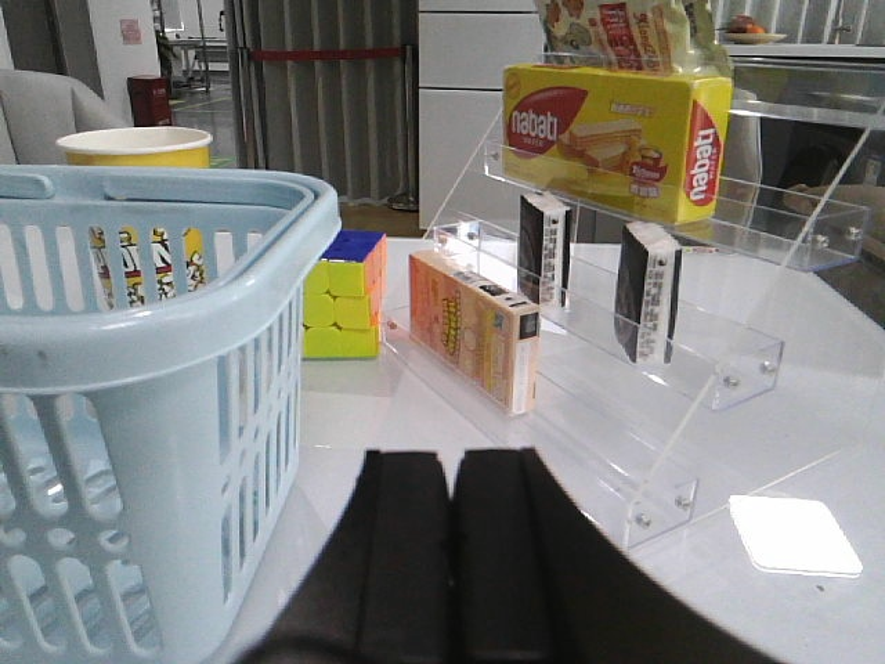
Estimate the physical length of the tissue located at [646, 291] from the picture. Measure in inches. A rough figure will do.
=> roughly 3in
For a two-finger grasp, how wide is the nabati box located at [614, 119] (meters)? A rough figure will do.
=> roughly 0.09m
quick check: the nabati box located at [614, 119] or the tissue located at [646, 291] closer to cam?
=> the tissue
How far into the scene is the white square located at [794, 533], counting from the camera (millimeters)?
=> roughly 392mm
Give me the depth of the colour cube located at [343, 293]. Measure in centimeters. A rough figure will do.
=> roughly 56cm
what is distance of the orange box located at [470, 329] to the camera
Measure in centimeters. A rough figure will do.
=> roughly 52cm
